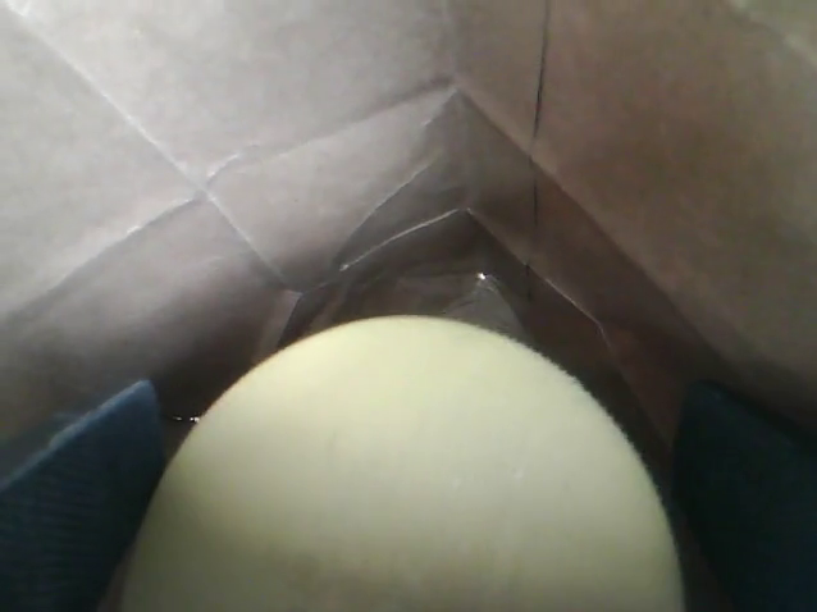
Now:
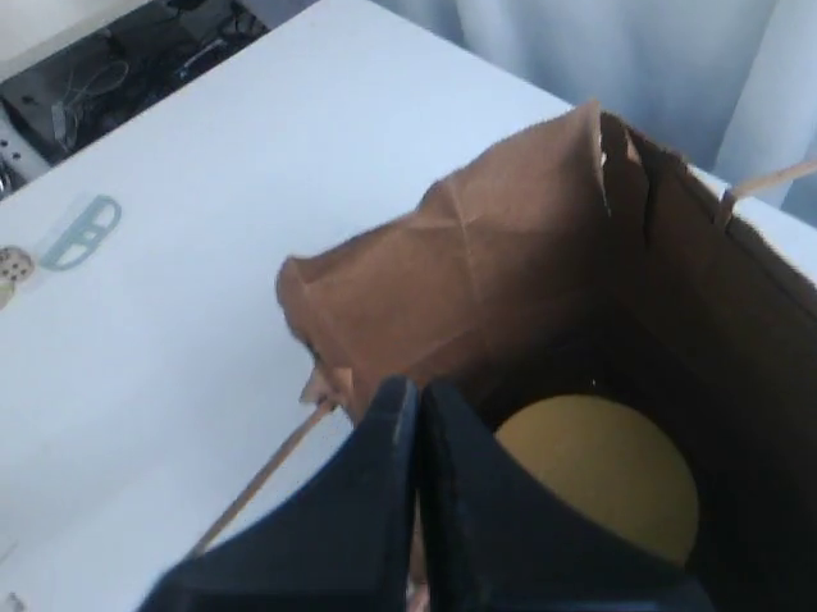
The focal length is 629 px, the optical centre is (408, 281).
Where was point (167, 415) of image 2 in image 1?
out of view
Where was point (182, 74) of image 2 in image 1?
out of view
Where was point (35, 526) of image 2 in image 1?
out of view
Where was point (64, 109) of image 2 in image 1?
out of view
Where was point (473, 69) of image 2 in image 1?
out of view
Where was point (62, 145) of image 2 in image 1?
out of view
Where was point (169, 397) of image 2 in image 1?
out of view
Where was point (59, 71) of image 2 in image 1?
out of view
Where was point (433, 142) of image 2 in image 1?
out of view
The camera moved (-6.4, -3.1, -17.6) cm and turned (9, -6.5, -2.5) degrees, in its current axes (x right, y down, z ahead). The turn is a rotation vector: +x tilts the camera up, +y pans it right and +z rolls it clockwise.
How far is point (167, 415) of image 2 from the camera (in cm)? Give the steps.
Match in image 1: out of view, so can't triangulate
Depth by eye ≈ 53.1 cm
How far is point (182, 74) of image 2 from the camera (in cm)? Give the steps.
Match in image 1: out of view, so can't triangulate
Depth by eye ≈ 237.7 cm
